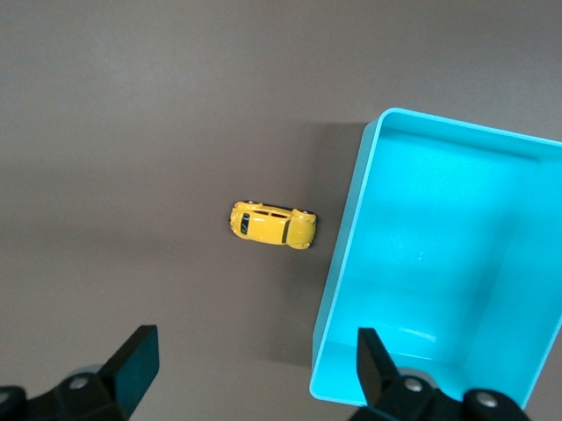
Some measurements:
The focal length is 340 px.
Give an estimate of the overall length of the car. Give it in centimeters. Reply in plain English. 11 centimeters.
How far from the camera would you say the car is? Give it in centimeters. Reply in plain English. Looks like 40 centimeters.
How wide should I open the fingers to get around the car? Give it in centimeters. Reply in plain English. roughly 4 centimeters
